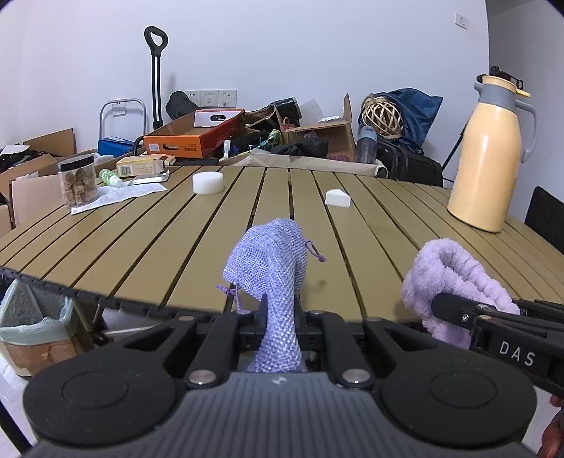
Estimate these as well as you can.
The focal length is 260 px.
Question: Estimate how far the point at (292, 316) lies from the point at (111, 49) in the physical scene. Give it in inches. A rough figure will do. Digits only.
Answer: 62

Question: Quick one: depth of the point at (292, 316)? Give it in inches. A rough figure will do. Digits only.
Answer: 4

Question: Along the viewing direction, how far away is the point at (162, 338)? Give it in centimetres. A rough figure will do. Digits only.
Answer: 8

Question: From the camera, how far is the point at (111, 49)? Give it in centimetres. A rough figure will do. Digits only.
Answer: 90

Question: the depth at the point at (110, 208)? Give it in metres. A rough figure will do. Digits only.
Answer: 0.40

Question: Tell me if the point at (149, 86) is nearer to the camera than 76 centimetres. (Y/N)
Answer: N.

